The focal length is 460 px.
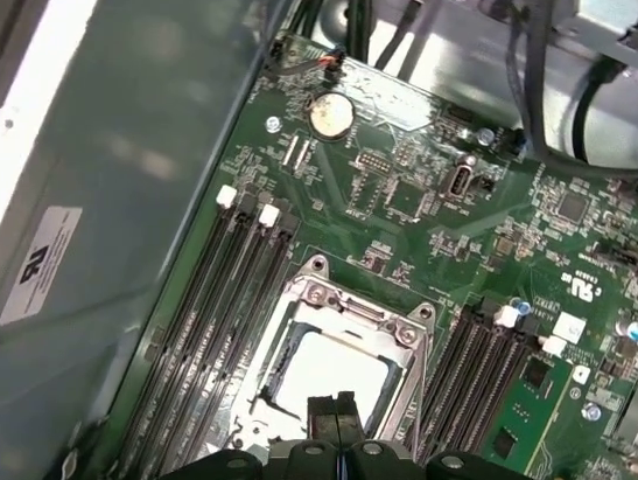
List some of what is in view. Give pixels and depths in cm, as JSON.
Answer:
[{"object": "green circuit board", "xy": [402, 193], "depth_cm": 22.0}, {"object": "cpu cover", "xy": [356, 312], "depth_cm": 21.5}]

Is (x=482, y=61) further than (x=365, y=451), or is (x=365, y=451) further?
(x=482, y=61)

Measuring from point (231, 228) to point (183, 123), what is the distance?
0.215 feet

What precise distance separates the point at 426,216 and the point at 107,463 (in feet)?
0.628

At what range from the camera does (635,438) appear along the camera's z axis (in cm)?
21.5

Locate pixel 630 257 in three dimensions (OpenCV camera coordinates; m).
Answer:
(0.143, 0.008, 0.215)

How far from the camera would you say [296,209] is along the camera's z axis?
21.9 centimetres

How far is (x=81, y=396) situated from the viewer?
18.8 cm

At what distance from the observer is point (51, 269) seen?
114 mm

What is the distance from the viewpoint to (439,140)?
0.722 ft

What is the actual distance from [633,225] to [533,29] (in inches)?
4.79

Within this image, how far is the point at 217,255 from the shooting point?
0.707 ft

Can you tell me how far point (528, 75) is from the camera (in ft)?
0.545

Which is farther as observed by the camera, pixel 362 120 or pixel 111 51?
pixel 362 120

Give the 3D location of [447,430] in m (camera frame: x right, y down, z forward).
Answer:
(0.060, 0.090, 0.220)

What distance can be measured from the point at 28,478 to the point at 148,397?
0.057m

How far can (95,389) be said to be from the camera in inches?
8.08

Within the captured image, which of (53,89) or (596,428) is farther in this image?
(596,428)
